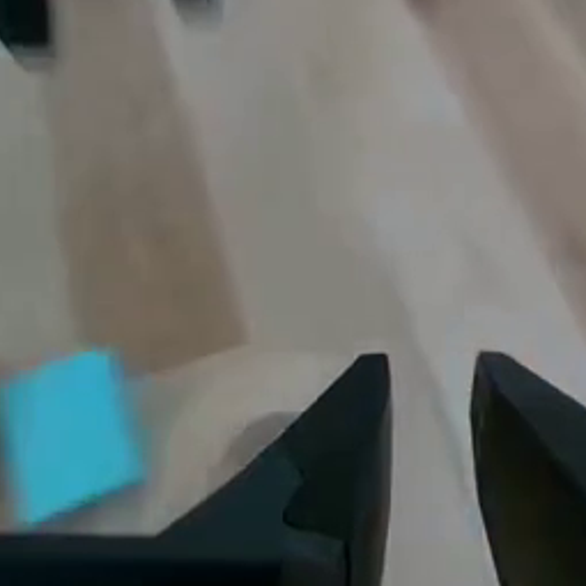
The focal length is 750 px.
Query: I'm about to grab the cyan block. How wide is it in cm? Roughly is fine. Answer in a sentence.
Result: From the image, the width of the cyan block is estimated at 3 cm.
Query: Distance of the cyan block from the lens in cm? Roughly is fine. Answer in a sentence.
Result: The cyan block has a depth from the camera of 17 cm.
